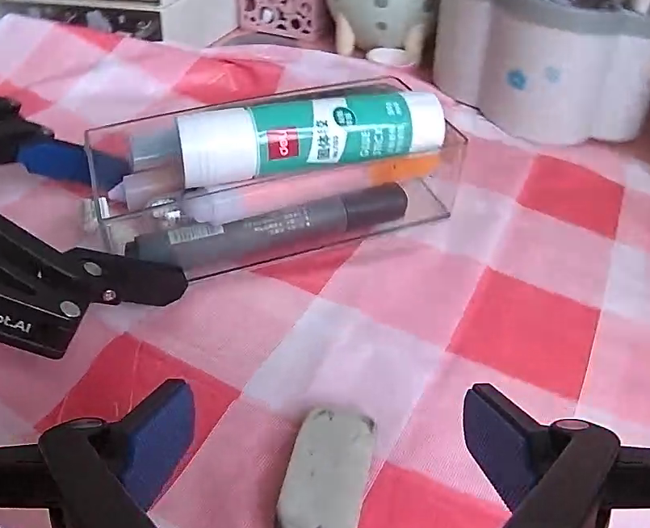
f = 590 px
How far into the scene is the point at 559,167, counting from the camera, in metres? 0.33
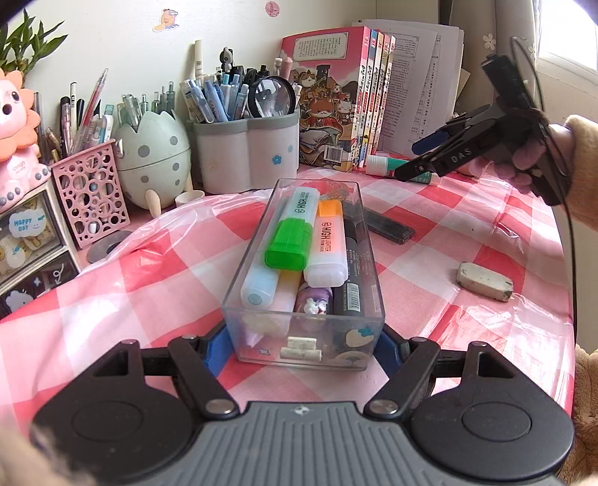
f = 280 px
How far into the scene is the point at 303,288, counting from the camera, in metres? 0.15
